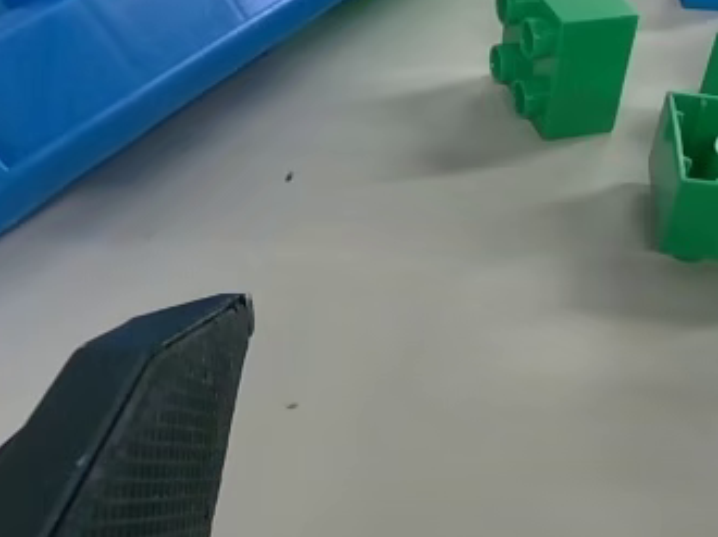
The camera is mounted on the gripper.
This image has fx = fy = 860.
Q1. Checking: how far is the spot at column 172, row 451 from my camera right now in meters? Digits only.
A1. 0.080

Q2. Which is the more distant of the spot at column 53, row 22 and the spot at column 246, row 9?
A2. spot at column 246, row 9

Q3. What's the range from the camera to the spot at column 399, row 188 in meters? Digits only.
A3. 0.187

